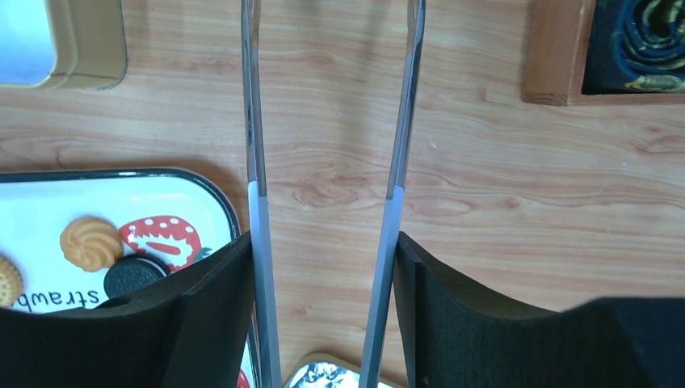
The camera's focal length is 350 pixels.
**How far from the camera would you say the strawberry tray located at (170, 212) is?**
25.0 centimeters

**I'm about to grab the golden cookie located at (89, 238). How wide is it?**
3.9 centimeters

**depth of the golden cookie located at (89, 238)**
24.4 centimeters

